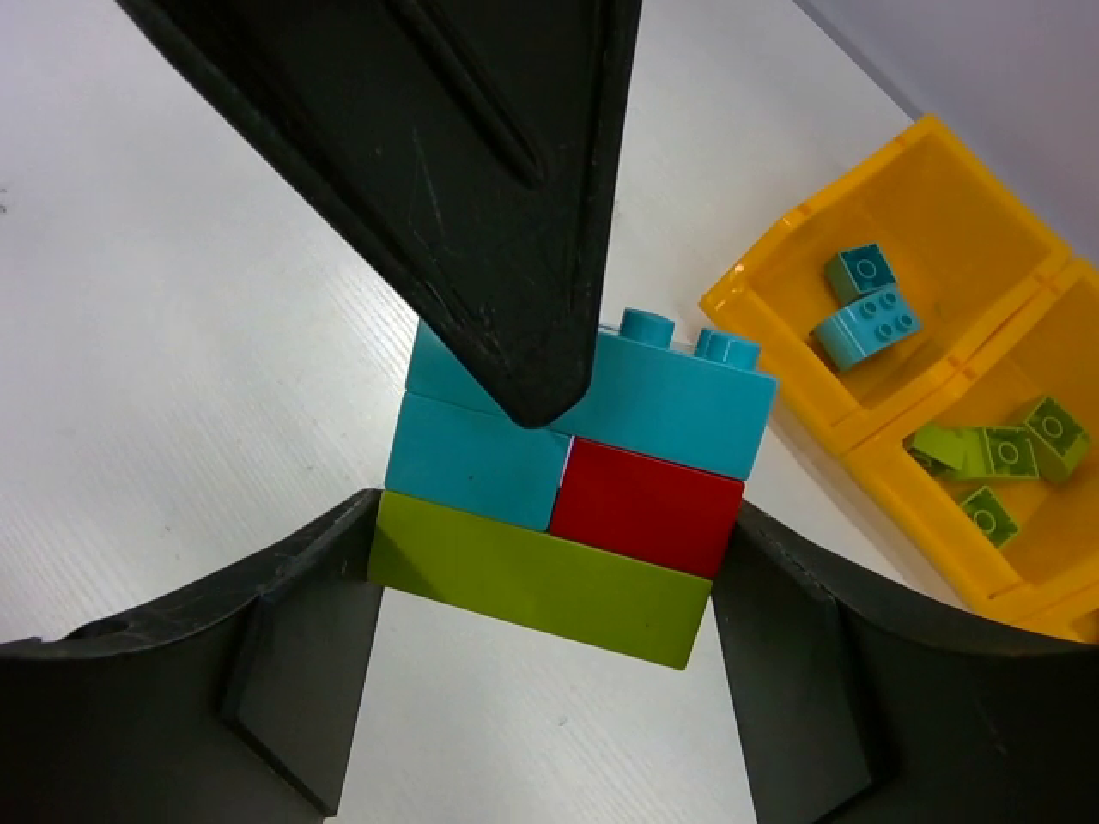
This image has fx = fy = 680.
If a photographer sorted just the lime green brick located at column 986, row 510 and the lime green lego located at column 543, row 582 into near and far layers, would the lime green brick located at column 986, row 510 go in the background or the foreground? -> The background.
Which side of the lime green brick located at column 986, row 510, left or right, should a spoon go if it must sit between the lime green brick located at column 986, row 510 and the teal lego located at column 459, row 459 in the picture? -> Left.
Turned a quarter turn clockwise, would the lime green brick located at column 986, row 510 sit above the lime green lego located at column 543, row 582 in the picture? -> No.
